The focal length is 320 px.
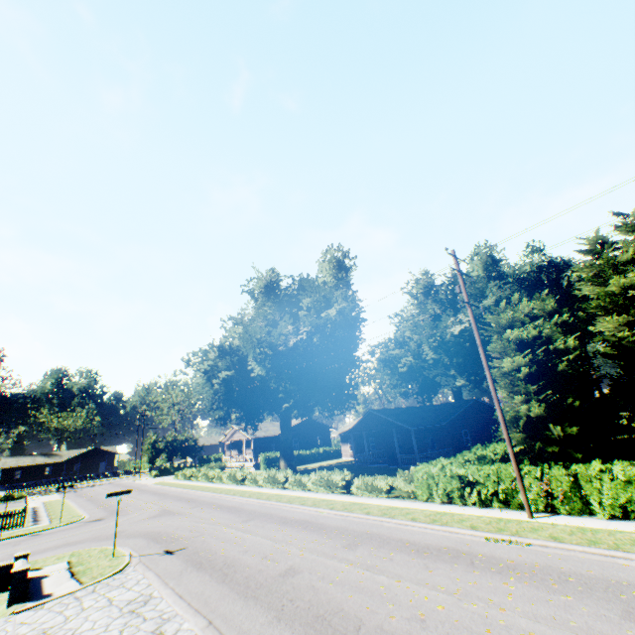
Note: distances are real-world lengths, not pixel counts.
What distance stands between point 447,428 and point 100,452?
7750 cm

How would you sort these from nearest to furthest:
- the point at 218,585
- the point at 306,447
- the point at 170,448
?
the point at 218,585 → the point at 306,447 → the point at 170,448

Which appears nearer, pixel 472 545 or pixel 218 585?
pixel 218 585

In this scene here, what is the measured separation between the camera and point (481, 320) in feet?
139

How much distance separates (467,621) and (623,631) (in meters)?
2.69

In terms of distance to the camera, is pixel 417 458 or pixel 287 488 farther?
pixel 417 458

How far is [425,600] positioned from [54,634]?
9.30m

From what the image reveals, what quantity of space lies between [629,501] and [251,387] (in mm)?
27351

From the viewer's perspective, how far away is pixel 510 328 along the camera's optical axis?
25.2 metres

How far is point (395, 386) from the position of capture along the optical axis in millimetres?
56312

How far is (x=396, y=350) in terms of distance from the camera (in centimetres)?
4797

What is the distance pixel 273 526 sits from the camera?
51.2 ft

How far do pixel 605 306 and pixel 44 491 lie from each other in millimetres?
83849

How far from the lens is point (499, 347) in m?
24.6

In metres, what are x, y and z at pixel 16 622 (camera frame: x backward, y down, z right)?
(-8.88, 8.54, -8.42)

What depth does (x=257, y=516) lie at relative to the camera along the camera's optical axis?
1805 cm

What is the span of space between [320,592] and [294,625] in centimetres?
154

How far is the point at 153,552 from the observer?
13.7 metres

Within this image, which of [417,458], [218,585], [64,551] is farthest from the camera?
[417,458]

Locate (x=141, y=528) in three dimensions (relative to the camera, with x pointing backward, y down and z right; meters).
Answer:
(-18.33, 12.17, -10.17)

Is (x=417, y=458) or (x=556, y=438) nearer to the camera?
(x=556, y=438)

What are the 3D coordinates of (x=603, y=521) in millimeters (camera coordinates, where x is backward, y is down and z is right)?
(-11055, 7099, 9966)

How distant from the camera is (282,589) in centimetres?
898
